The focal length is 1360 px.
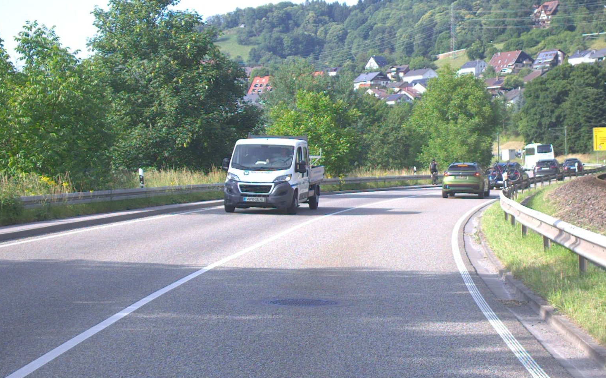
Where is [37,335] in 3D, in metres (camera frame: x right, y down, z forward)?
(-2.30, 1.26, 11.78)

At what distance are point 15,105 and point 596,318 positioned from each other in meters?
26.6

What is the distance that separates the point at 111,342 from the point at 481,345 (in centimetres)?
318

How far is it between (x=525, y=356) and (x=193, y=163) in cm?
4510

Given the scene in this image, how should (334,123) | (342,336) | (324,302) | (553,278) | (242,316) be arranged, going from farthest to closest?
(334,123) → (553,278) → (324,302) → (242,316) → (342,336)

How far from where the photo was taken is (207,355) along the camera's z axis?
1071cm

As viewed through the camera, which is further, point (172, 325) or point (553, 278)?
point (553, 278)

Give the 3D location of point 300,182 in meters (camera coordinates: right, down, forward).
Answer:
(-0.07, -0.19, 39.02)

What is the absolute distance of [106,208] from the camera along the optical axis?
35989 millimetres

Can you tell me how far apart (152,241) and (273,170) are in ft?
48.6

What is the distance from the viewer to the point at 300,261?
21042mm

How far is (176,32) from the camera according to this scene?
5576 centimetres

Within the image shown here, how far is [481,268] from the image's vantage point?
20.1 m

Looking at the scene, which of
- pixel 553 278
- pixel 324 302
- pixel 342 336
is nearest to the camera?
pixel 342 336

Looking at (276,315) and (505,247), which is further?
(505,247)

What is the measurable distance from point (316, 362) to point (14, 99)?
27.6 metres

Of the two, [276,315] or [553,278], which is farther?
[553,278]

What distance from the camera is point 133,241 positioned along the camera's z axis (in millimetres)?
24647

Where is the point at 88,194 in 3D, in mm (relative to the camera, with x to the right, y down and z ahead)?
(-5544, 146, 35139)

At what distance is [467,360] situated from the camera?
35.4 ft

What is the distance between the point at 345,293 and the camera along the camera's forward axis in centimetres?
1606

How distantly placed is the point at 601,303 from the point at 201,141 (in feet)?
132

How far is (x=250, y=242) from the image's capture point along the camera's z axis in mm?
25901
